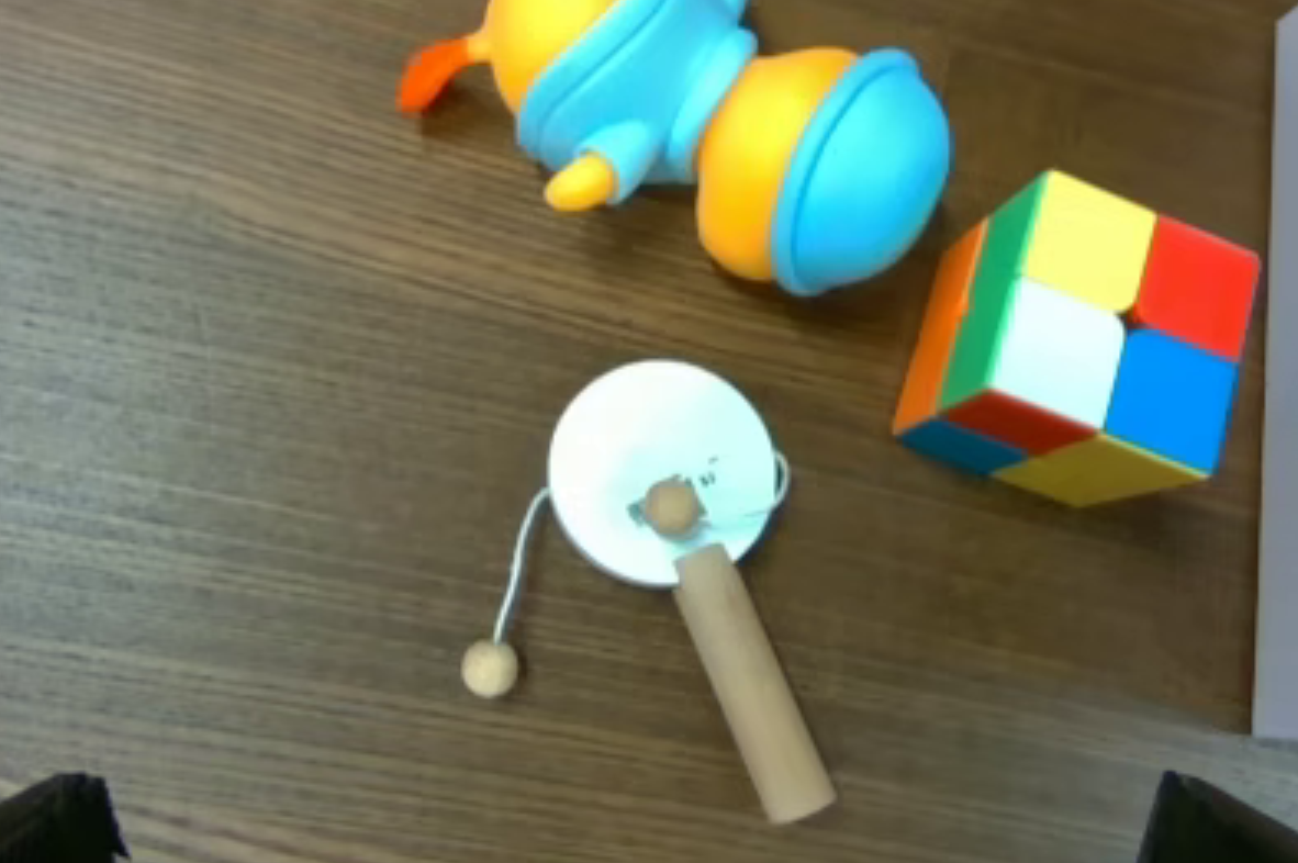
If someone looked at this image through the back of the sheet, on which side of the colour cube at (1075, 367) would they see the wooden handle, right or left?
=> right
If the colour cube at (1075, 367) tows the wooden handle behind it, which way is the pair heading in the image, left or right?
=> right
With a dark bar growing down from the image's top, would the colour cube at (1075, 367) stay uncovered longer than the wooden handle?
=> no
